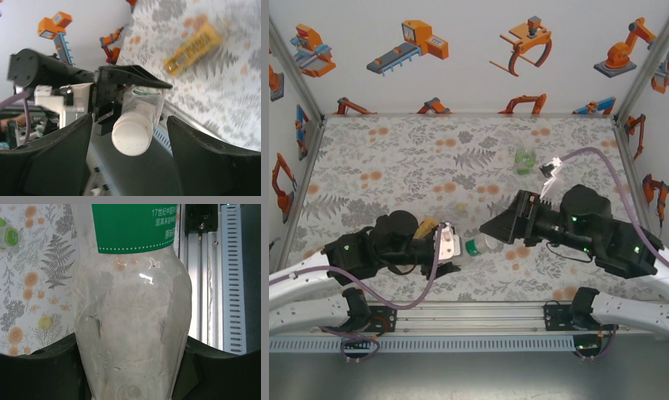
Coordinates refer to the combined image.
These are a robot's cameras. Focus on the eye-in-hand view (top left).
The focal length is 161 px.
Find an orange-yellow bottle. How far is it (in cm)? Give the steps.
Location: (193, 49)
Edge pixels: (184, 42), (199, 59)
Apparent size = √((199 − 184)² + (59 − 42)²) = 23 px
Real size ≈ 5.9 cm
Distance = focal length × real size ÷ apparent size = 161 × 5.9 ÷ 23 = 41.3 cm
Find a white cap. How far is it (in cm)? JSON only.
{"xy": [131, 136], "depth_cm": 15.7}
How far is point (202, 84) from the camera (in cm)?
44.1
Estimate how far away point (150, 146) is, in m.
0.572
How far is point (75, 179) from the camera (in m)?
0.105
